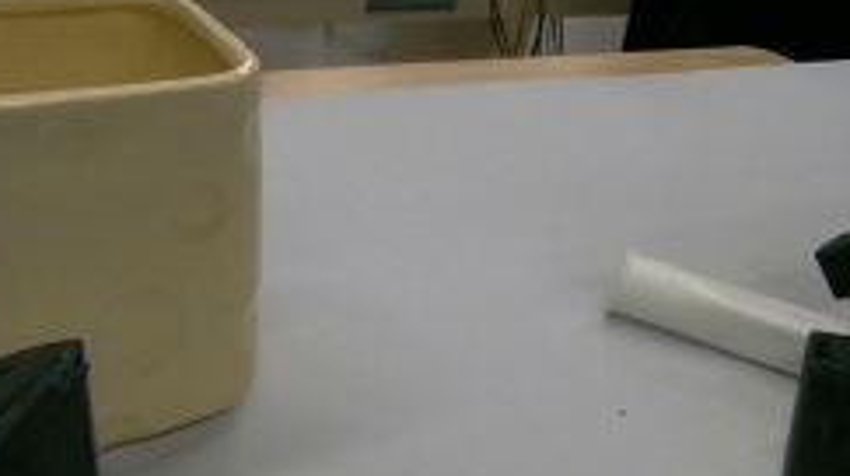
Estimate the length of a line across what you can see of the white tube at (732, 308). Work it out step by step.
Physical span ≈ 2.4 cm
Edges: (720, 347), (740, 287)
Span in the image = sqrt((740 - 720)^2 + (347 - 287)^2) = 63 px
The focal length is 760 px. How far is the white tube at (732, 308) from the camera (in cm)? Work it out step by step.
Depth = focal length * physical span / span in the image = 760 * 2.4 / 63 = 29.0 cm
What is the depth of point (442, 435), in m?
0.24
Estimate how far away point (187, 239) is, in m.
0.19
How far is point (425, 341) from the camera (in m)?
0.28
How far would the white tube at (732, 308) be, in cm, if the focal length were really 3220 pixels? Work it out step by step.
Depth = focal length * physical span / span in the image = 3220 * 2.4 / 63 = 122.7 cm
